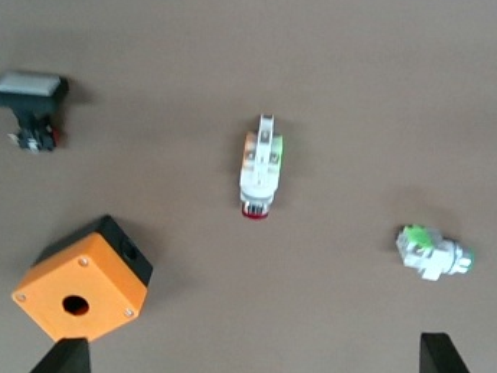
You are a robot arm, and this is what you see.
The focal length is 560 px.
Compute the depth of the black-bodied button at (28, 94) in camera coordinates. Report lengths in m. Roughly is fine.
0.41 m.

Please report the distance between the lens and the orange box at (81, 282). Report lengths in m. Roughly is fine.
0.44 m.

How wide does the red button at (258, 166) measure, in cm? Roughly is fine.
3 cm.

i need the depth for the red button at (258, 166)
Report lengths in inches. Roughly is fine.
17 in.

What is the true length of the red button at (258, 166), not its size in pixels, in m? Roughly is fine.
0.08 m.

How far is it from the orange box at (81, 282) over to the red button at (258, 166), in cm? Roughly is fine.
17 cm.

